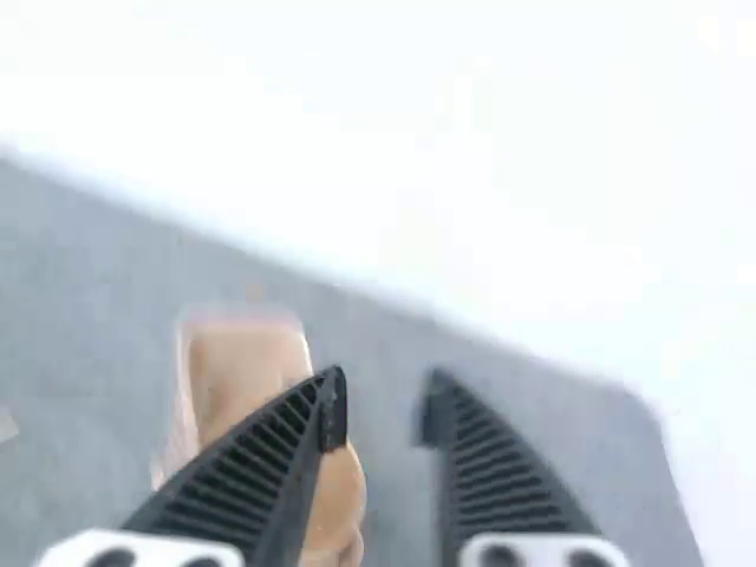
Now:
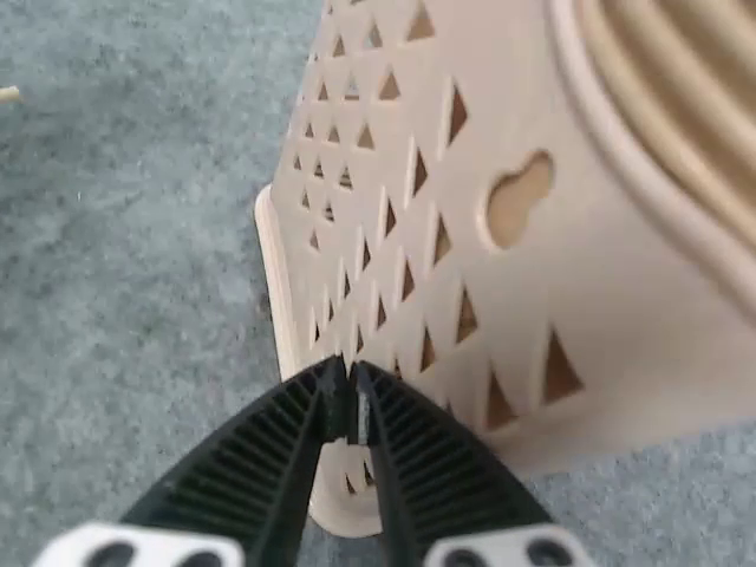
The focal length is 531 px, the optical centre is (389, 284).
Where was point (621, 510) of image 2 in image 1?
out of view
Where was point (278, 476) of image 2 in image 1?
on the gripper
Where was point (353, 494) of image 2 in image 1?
out of view
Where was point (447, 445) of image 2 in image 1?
on the gripper
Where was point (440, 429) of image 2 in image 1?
on the gripper
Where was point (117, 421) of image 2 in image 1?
out of view
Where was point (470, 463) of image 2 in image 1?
on the gripper
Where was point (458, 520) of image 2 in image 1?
on the gripper
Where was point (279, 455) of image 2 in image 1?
on the gripper
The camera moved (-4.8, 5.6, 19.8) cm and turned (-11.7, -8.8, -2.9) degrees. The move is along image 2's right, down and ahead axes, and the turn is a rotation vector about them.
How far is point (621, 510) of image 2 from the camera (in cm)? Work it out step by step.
Same point in image 1: out of view, so can't triangulate
Depth ≈ 21.2 cm
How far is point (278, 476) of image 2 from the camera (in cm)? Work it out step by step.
Same point in image 1: it moves with the camera, so can't triangulate
Depth ≈ 9.1 cm
